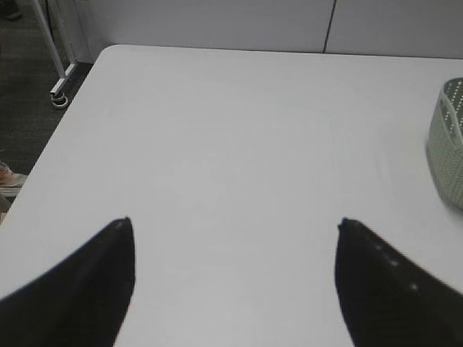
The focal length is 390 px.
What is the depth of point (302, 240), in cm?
42.7
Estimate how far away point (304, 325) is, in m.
0.367
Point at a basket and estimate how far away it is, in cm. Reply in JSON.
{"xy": [454, 132], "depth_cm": 44.9}
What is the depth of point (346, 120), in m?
0.559
